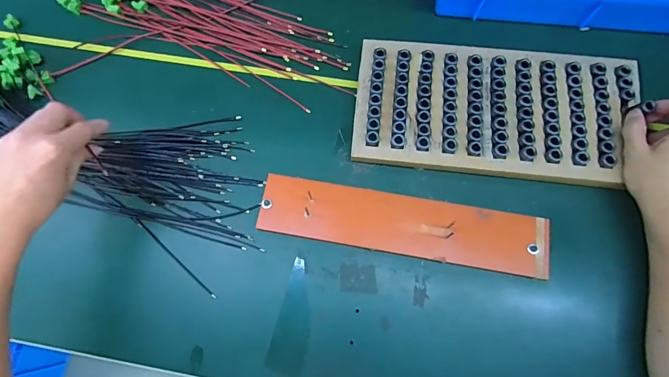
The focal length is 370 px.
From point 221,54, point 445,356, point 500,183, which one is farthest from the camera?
point 221,54

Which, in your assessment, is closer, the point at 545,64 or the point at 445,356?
the point at 445,356

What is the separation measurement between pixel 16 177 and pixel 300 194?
0.275 meters

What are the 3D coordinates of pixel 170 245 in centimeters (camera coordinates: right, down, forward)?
(-19.9, 6.8, 44.6)

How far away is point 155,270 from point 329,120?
28.4 cm

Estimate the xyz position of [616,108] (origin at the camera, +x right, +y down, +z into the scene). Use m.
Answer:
(0.337, -0.095, 0.440)

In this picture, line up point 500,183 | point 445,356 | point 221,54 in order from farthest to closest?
point 221,54, point 500,183, point 445,356

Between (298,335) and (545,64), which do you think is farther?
(545,64)

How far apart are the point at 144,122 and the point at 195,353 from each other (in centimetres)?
29.7

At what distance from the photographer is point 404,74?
1.548ft

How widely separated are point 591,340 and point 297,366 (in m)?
0.322

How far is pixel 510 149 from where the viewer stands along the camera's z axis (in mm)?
439

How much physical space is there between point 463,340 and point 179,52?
0.526 meters

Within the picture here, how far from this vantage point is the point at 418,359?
408 mm

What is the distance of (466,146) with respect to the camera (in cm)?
44.8

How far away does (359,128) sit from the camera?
0.467m

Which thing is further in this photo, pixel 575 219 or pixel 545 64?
pixel 545 64

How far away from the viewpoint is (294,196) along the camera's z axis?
1.482 ft

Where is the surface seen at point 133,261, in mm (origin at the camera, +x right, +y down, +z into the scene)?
(-243, 89, 445)

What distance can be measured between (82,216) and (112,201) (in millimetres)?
37

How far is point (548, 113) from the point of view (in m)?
0.447

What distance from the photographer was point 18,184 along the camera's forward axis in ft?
1.105

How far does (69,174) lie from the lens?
38.0cm
